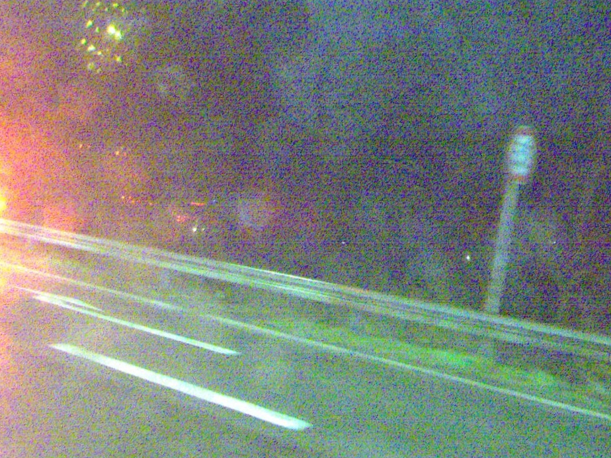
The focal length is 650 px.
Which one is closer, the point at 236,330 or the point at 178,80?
the point at 236,330

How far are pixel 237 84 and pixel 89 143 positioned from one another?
5.35 m

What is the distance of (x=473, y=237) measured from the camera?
1464 cm

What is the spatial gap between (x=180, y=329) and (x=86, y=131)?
1390 cm

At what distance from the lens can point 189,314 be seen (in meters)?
10.5

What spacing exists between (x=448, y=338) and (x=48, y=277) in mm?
7503

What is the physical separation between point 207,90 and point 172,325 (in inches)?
529

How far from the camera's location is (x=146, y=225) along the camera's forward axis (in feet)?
58.3

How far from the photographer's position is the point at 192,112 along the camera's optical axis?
21.5 metres

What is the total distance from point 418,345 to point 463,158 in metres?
7.65

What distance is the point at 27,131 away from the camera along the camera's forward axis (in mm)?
21739

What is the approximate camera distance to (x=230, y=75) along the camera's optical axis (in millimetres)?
19728

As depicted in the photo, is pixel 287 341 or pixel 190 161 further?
pixel 190 161

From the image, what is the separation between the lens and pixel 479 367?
819cm

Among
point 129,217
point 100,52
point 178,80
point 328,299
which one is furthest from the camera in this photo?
point 100,52

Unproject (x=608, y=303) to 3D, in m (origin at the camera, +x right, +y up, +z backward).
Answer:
(5.44, -1.28, -11.32)

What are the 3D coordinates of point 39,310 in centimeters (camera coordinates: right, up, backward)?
(-352, -105, -898)

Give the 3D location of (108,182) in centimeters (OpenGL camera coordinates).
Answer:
(-605, 139, -2074)

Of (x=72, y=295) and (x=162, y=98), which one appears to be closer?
(x=72, y=295)

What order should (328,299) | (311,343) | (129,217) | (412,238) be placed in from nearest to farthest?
1. (311,343)
2. (328,299)
3. (412,238)
4. (129,217)

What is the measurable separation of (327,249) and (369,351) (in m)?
9.90

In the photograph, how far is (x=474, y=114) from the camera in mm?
17048

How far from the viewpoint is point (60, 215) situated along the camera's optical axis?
19.2 metres
